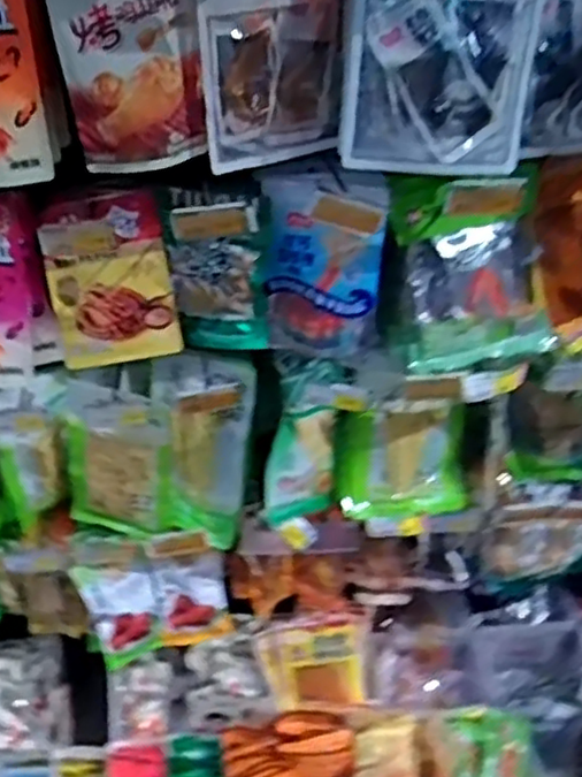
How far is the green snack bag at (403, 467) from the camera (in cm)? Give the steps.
Edges: (336, 462), (461, 462)
True size ≈ 18.3 cm
Size in the image = 461 - 336 = 125 px
Focal length ≈ 770 px
Depth = focal length * true size / size in the image = 770 * 18.3 / 125 = 112.7 cm
